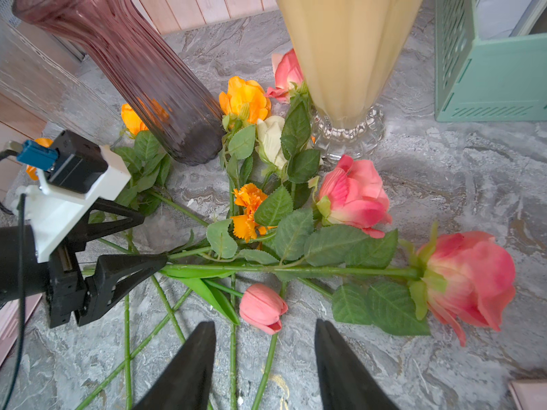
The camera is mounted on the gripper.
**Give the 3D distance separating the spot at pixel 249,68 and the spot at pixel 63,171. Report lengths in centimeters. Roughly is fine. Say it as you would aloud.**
Thirty-three centimetres.

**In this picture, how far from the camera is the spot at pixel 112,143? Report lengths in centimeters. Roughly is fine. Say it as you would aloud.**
Forty-three centimetres.

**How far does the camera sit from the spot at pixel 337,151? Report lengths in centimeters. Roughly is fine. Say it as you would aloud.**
Twenty-eight centimetres.

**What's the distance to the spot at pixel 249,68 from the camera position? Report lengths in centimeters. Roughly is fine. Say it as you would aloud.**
Forty centimetres.

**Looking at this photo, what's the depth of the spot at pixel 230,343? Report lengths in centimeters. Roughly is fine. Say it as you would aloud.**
Twenty-five centimetres.

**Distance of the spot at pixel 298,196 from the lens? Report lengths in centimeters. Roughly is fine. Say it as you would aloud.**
Twenty-seven centimetres.

